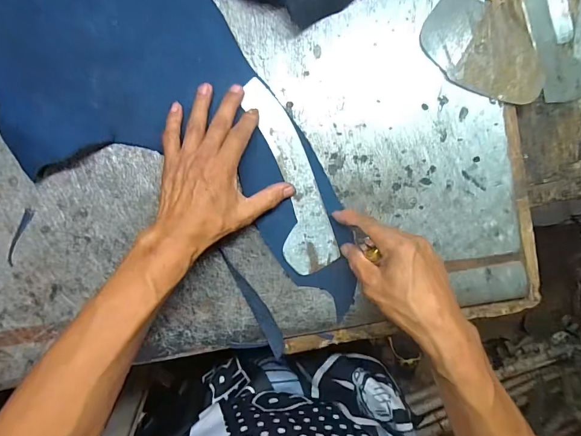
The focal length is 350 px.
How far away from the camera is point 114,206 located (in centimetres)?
37.5

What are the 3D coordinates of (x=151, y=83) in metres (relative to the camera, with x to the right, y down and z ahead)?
(-0.144, -0.139, 0.365)

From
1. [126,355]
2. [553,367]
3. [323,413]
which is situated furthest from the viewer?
[553,367]

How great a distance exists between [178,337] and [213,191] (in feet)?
0.57

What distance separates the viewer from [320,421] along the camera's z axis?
317 millimetres

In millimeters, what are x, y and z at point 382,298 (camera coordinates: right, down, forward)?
(82, 72, 310)

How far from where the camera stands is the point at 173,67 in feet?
1.20

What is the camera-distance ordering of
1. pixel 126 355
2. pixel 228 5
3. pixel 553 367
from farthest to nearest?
1. pixel 553 367
2. pixel 228 5
3. pixel 126 355

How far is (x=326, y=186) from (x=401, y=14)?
20.6 cm

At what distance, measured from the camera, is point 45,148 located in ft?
1.17

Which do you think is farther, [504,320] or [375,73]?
[504,320]

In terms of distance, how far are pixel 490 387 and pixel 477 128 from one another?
0.875 ft

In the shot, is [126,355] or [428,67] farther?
[428,67]

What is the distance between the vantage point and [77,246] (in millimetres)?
376

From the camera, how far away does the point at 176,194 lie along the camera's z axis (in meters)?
0.34

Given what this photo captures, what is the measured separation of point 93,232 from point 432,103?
39.5cm

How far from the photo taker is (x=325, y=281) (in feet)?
1.27

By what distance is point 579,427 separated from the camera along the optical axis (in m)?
1.28

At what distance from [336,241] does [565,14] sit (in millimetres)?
392

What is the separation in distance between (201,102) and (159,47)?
0.236ft

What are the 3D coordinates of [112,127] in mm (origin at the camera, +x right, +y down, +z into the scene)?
(-183, -93, 365)

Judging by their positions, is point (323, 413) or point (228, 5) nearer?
point (323, 413)

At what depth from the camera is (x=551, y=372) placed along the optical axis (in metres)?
1.35
